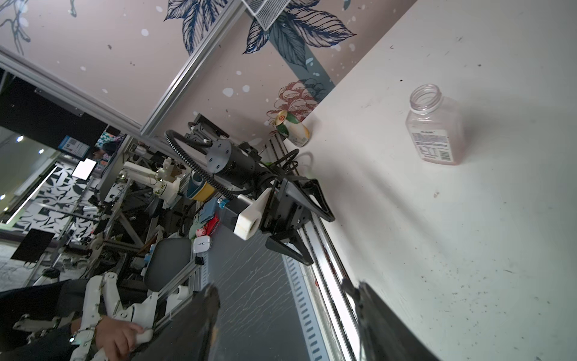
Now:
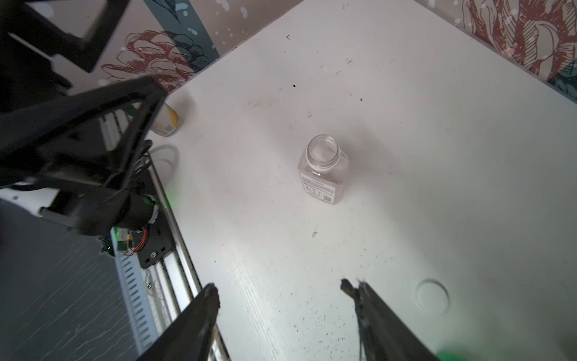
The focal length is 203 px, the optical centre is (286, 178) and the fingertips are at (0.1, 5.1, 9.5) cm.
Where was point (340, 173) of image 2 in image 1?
[445, 112]
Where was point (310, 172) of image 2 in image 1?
[417, 121]
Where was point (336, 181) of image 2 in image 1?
[443, 122]
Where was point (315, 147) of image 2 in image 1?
[418, 97]
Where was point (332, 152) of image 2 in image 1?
[433, 93]
